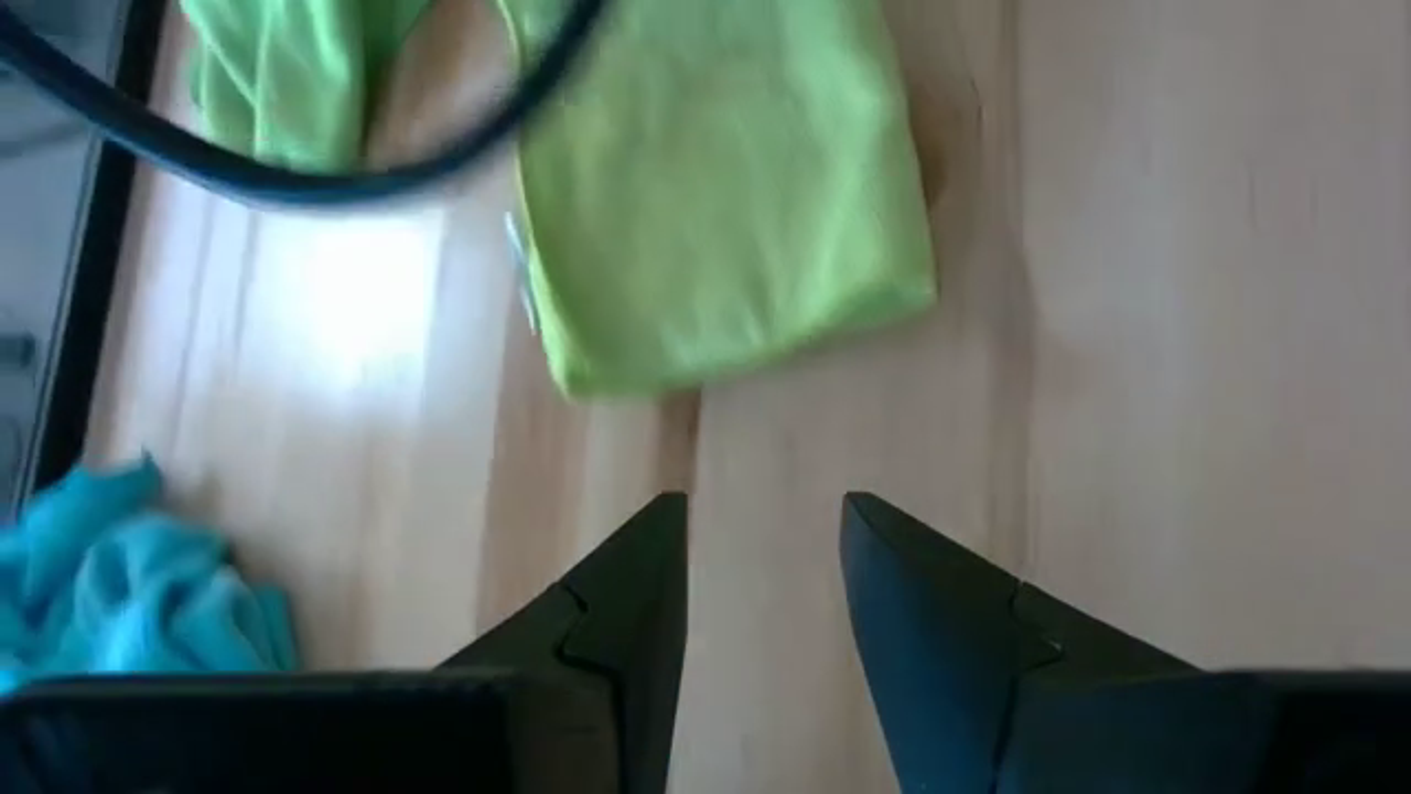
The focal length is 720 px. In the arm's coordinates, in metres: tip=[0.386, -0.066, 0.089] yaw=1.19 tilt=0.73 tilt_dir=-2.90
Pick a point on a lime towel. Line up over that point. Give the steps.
Lime towel: at (728, 243)
Going straight down, the gripper lands at: (917, 544)
Gap right in the image ≈ -0.046 m
Gap up in the image ≈ 0.089 m
Image right, in the arm's axes = (cos(yaw), sin(yaw)) = (cos(1.19), sin(1.19)) = (0.372, 0.928)
Image up, in the arm's axes = (-sin(yaw), cos(yaw)) = (-0.928, 0.372)
Move = gap right · image right + gap up · image up = -0.046 · (0.372, 0.928) + 0.089 · (-0.928, 0.372) = (-0.100, -0.010) m
New position = tip + move = (0.386, -0.066) + (-0.100, -0.010) = (0.286, -0.076) m
Length of the move = √((-0.100)² + (-0.010)²) = 0.100 m
Lined up before the move (within 0.02 m)? 0.100 ≥ 0.02, so no
